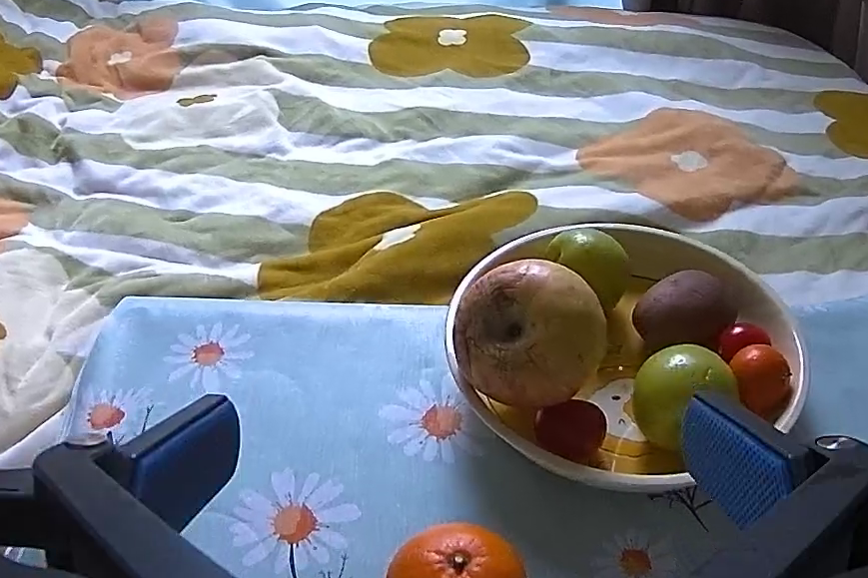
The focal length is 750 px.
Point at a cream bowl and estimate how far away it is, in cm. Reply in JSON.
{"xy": [785, 323], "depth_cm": 39.6}
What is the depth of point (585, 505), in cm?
34.0
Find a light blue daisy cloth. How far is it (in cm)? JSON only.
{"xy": [323, 369], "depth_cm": 41.2}
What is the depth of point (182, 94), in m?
1.083
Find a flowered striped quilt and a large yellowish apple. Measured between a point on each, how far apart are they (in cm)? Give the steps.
Flowered striped quilt: at (323, 142), depth ≈ 99.0 cm
Large yellowish apple: at (530, 333), depth ≈ 33.1 cm
Offset across the image ≈ 27.4 cm
Depth offset = 99.0 − 33.1 = 65.9 cm
Straight-line distance = √(offset across the image² + depth offset²) = √(27.4² + 65.9²) = 71.4 cm
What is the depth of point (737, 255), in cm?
78.8
